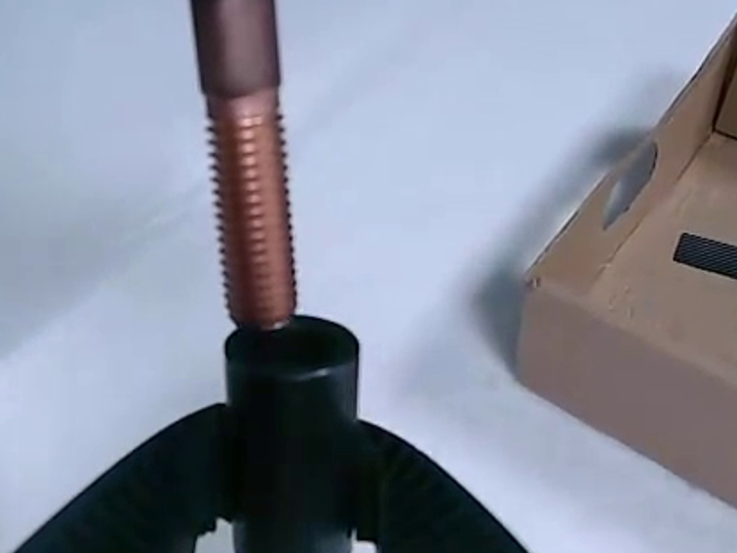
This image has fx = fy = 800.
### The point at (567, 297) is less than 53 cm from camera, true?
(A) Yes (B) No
(A) Yes

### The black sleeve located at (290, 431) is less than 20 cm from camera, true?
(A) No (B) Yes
(B) Yes

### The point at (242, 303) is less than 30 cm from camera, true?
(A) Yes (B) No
(A) Yes

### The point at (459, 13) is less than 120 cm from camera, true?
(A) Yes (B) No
(A) Yes

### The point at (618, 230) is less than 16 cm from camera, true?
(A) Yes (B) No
(B) No

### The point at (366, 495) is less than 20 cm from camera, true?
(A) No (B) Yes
(B) Yes

